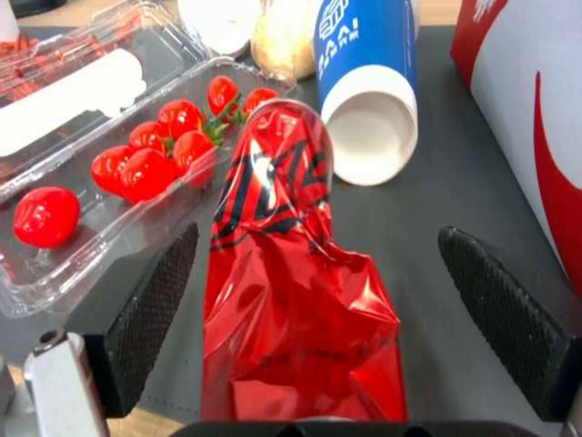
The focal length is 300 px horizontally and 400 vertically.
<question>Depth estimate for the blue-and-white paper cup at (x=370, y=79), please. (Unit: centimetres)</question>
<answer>About 15.9 centimetres.</answer>
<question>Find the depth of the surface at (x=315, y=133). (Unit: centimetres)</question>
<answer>About 14.2 centimetres.</answer>
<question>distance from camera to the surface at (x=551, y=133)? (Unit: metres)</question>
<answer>About 0.141 metres.</answer>
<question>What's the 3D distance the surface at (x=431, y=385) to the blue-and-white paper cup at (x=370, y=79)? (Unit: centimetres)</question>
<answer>About 11.6 centimetres.</answer>
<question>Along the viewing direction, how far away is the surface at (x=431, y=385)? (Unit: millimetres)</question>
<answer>About 122 millimetres.</answer>
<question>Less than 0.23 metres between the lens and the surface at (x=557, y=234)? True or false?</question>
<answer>True.</answer>
